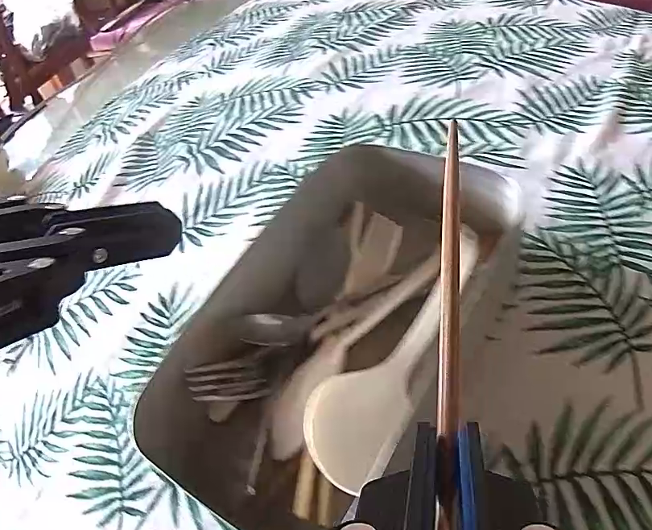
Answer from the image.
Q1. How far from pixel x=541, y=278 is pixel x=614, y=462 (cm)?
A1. 11 cm.

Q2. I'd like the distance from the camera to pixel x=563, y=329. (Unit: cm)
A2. 23 cm.

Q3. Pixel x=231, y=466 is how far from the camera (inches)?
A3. 9 in.

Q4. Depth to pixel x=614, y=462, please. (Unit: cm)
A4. 18 cm.

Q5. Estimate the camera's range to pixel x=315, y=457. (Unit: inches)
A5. 8 in.

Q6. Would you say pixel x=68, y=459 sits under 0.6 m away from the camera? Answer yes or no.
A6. Yes.

